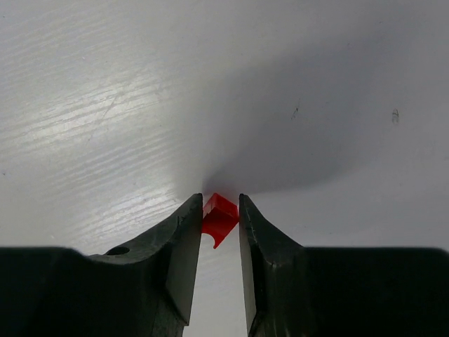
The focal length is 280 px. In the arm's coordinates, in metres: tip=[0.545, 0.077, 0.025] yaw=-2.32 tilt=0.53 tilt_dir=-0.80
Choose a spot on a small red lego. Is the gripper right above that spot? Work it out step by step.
Small red lego: at (219, 216)
Going straight down, the gripper lands at: (220, 201)
Offset right in the picture ~ 0.001 m
Offset up in the picture ~ -0.005 m
Picture right, in the arm's axes = (cos(yaw), sin(yaw)) = (cos(-2.32), sin(-2.32)) = (-0.681, -0.732)
Picture up, in the arm's axes = (-sin(yaw), cos(yaw)) = (0.732, -0.681)
Move = offset right * picture right + offset up * picture up = 0.001 * (-0.681, -0.732) + (-0.005) * (0.732, -0.681) = (-0.004, 0.003) m
Goal = tip + move = (0.545, 0.077) + (-0.004, 0.003) = (0.541, 0.080) m
Length of the move = sqrt((-0.004)**2 + 0.003**2) = 0.005 m
Lined up (within 0.02 m)? 0.005 < 0.02, so yes
